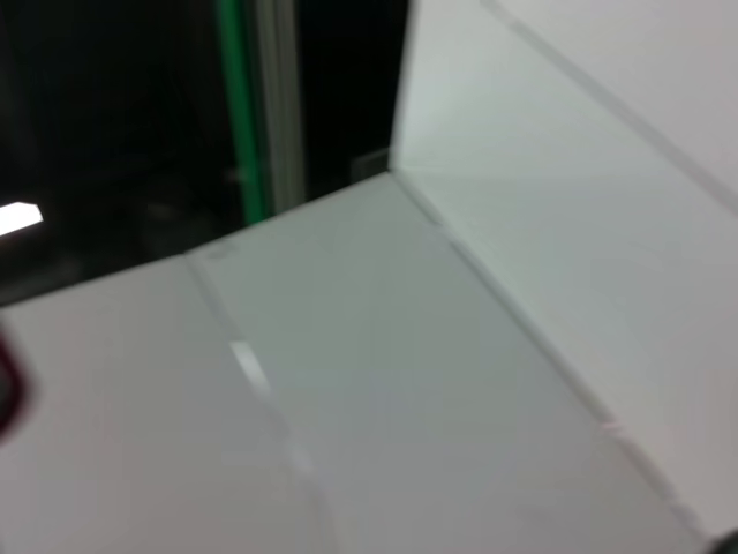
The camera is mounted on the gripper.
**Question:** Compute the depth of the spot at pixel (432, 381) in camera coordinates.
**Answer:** 41.8 inches

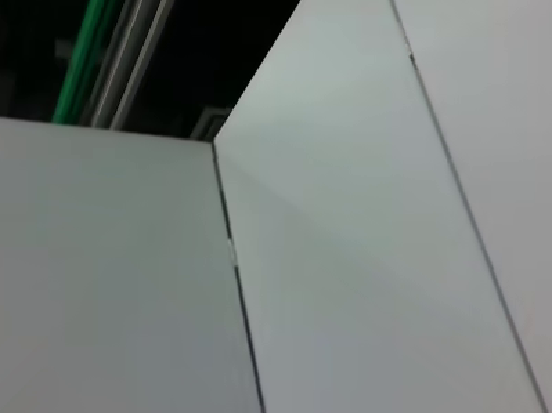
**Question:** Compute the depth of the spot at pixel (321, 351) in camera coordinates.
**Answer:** 36.4 inches

